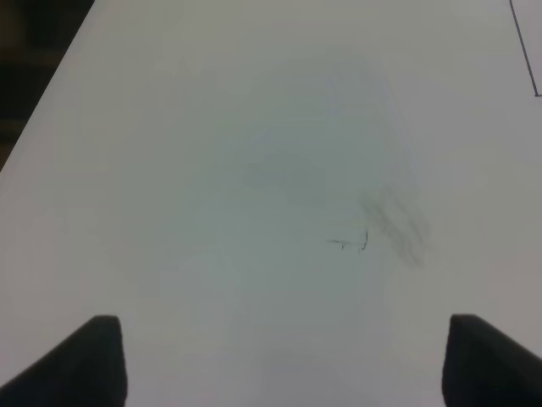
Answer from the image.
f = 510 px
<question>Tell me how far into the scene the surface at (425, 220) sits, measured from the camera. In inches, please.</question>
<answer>approximately 15.8 inches</answer>
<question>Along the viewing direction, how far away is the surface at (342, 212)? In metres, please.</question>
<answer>approximately 0.407 metres</answer>
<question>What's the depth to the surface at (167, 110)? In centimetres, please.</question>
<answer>approximately 47.5 centimetres</answer>
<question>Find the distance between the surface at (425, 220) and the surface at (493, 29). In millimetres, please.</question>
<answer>approximately 247 millimetres</answer>
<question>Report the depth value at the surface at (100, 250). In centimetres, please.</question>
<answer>approximately 39.5 centimetres</answer>
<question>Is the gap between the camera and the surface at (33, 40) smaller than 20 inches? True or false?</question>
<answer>false</answer>
